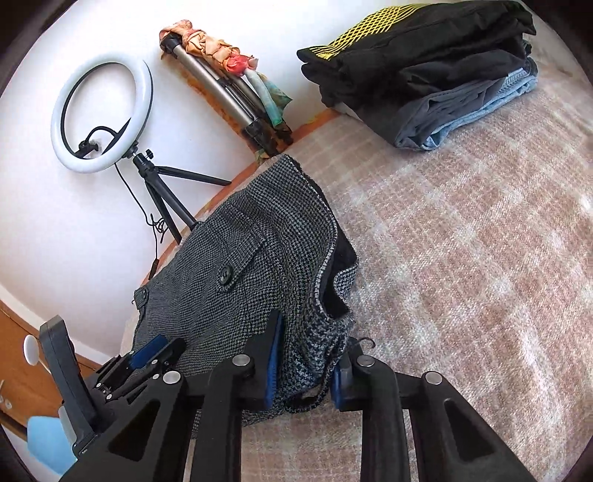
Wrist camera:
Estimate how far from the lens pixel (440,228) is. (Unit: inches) Depth: 4.7 in.
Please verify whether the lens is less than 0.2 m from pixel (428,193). yes
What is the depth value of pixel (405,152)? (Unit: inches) Close to 6.7 in.
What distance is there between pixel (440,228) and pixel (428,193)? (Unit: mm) About 33 mm.
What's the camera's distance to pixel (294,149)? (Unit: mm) Maybe 318 mm.
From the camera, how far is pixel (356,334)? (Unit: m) Roughly 0.122 m.
